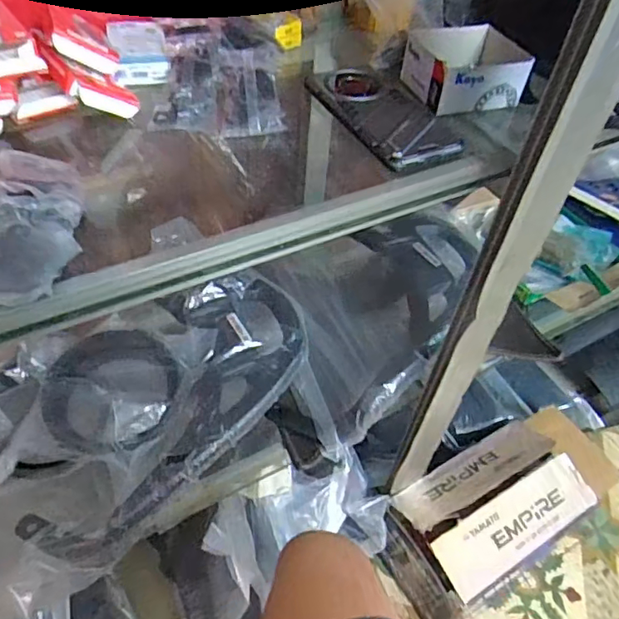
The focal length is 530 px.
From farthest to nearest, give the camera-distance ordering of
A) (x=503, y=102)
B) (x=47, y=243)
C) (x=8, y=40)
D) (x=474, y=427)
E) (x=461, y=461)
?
(x=474, y=427)
(x=461, y=461)
(x=503, y=102)
(x=8, y=40)
(x=47, y=243)

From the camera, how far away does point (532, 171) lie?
427 millimetres

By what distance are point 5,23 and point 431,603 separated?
0.97 meters

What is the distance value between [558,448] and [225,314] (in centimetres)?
70.5

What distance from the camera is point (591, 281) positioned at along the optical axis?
83.5 centimetres

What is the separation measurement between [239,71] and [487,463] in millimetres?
752

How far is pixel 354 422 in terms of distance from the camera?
0.66 m

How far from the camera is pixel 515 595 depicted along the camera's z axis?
3.195 ft

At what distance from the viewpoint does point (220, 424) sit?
582mm

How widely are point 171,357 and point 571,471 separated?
71.1 cm

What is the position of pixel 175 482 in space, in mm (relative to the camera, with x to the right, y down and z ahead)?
(-140, 180, 551)

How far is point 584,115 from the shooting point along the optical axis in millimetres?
405

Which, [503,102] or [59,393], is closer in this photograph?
[503,102]

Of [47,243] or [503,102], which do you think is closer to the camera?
[47,243]

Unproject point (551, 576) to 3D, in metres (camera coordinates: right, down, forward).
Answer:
(0.457, 0.504, 0.999)

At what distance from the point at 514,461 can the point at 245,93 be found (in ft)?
2.52

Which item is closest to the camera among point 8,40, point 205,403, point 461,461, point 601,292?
point 8,40

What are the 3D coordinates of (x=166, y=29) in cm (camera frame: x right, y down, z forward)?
(-15.0, -29.4, 55.5)

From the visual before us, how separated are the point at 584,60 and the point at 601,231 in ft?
2.23

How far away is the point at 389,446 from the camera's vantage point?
1008mm

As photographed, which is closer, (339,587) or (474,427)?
(339,587)

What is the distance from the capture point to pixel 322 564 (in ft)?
1.87

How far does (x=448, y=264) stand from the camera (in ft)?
2.48
